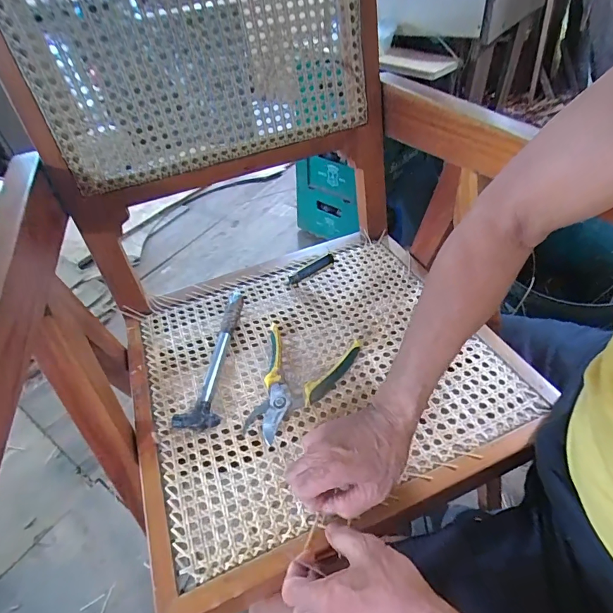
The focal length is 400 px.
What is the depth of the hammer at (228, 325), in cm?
59.6
